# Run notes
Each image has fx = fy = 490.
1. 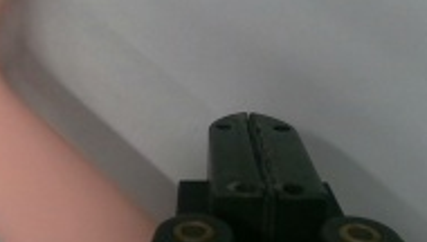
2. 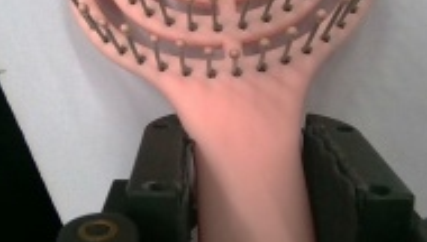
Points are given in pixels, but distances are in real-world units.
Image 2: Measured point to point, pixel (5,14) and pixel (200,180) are 6.8 centimetres apart.
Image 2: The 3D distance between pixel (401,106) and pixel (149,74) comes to 6.0 centimetres.
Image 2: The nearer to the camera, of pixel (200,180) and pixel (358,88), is pixel (200,180).
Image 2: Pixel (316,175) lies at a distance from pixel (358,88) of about 3.7 centimetres.
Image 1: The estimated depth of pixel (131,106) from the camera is 11.7 centimetres.
